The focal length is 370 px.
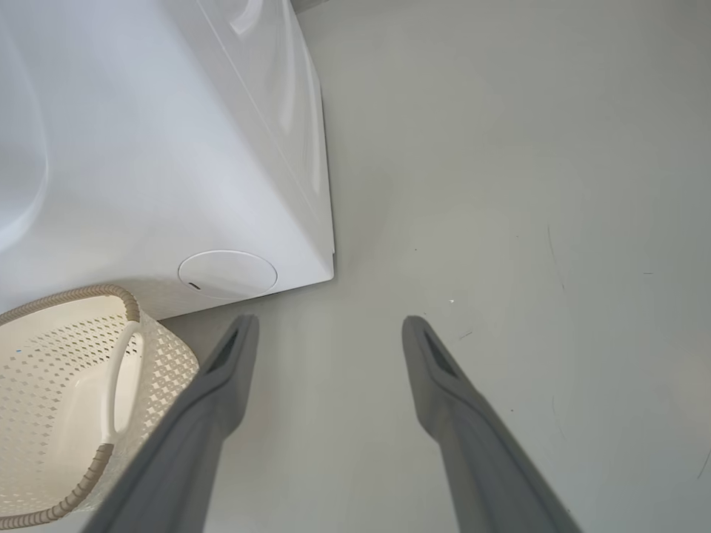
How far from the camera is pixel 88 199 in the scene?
0.890 ft

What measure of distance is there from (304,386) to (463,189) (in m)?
0.303

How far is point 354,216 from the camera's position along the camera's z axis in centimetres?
49.2

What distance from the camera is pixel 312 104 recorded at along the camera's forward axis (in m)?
0.521

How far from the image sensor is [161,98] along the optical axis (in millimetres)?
210

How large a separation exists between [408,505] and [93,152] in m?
0.378

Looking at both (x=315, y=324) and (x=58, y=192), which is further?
(x=315, y=324)

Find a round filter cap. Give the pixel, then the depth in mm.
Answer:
(227,273), 399 mm

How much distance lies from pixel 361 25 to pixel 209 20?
0.598 metres

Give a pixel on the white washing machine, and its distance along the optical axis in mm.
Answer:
(141,148), 238 mm

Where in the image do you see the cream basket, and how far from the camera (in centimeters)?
(52,300), 38.0 centimeters

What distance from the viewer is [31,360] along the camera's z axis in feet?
1.424

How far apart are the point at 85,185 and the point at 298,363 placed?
0.273 m

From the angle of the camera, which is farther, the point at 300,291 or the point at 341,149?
the point at 341,149

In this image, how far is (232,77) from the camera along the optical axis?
245 mm

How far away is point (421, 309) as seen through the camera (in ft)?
1.326

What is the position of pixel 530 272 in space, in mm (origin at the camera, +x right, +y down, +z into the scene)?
(180, 5, 392)

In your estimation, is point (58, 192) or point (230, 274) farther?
point (230, 274)

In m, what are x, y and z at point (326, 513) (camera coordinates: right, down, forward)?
(-0.027, 0.228, 0.333)

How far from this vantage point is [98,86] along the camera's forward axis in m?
0.197
